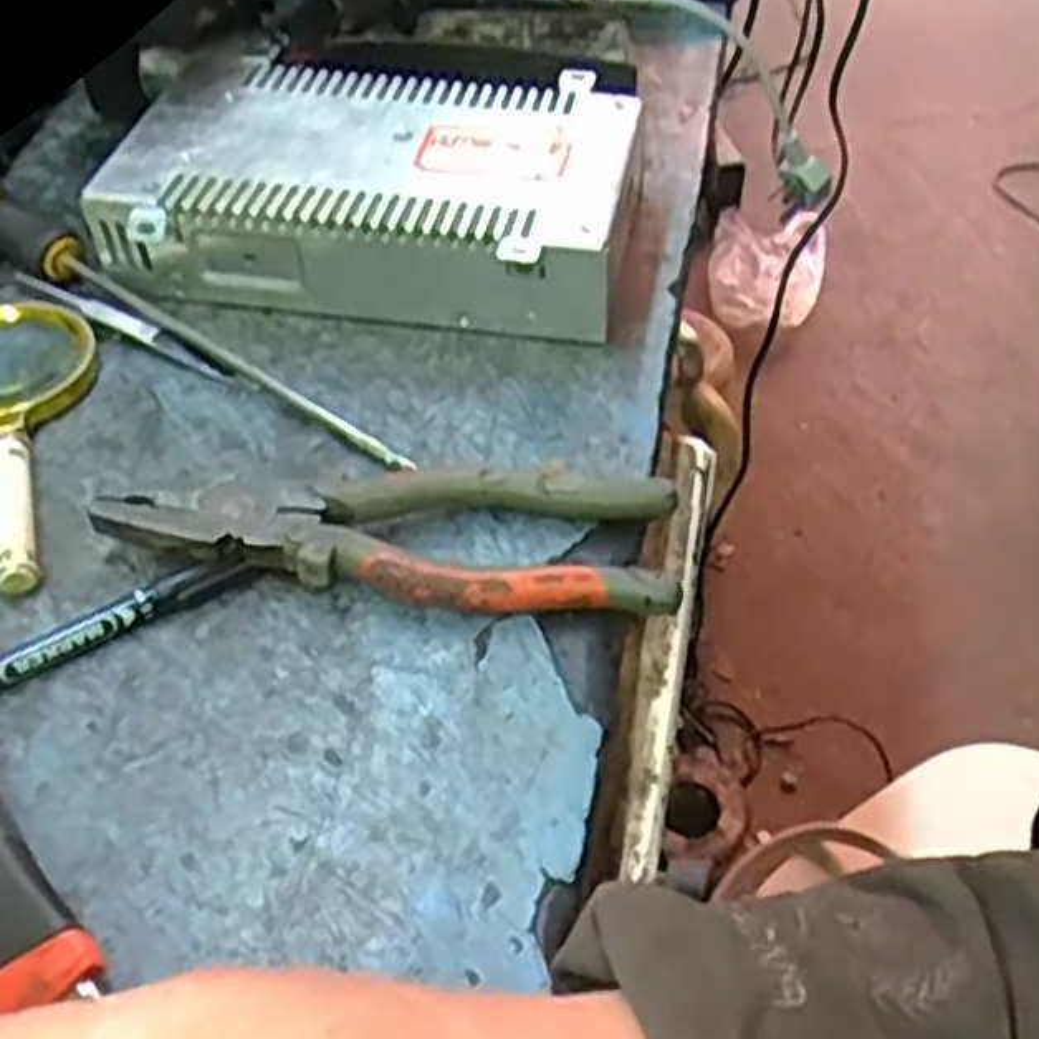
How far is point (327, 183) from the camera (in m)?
0.517
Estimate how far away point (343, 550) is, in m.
0.404
